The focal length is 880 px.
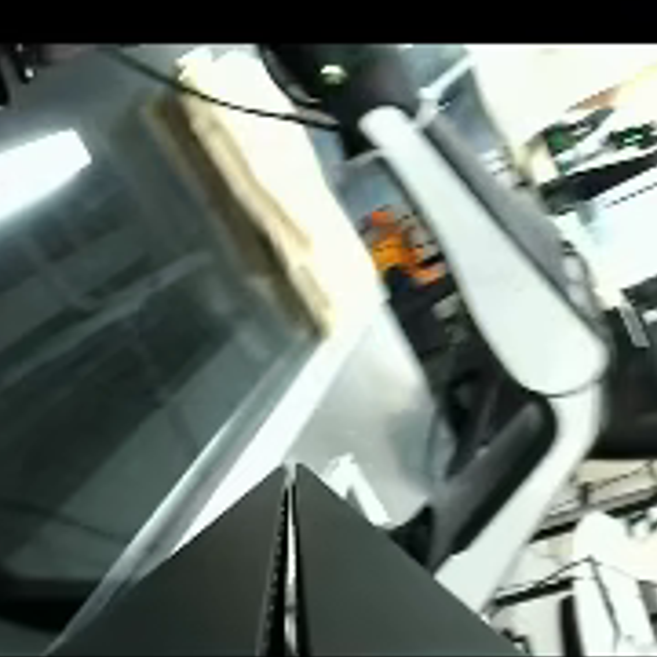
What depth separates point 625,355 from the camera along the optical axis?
1.73 meters

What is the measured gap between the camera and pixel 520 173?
99.06 inches

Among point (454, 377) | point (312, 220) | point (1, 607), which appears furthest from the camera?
point (454, 377)

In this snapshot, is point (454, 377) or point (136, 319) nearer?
point (136, 319)

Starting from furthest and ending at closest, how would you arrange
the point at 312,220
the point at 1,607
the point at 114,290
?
the point at 312,220 → the point at 114,290 → the point at 1,607

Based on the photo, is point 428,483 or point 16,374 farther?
point 428,483

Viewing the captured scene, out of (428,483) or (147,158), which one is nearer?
(147,158)

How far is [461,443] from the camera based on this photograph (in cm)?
186.1

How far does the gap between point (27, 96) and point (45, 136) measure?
3.3cm

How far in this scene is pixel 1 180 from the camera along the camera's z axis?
609mm

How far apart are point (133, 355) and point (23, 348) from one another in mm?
113

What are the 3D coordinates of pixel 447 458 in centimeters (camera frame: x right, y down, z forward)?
(16.2, 17.7, 120.2)

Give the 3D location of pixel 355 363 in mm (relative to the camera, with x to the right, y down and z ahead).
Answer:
(32, 41, 1042)

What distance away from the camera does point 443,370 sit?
1.89 metres

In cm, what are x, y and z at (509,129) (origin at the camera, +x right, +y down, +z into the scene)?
(45.6, -50.4, 226.7)

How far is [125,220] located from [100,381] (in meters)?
0.16

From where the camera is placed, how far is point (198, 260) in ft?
2.65

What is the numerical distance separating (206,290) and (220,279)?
35 mm

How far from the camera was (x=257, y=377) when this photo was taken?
82.9 cm

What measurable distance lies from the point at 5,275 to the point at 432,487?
68.5cm

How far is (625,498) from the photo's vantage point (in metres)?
3.04

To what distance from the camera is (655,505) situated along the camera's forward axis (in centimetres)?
296.0

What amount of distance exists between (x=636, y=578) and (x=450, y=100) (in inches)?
48.28
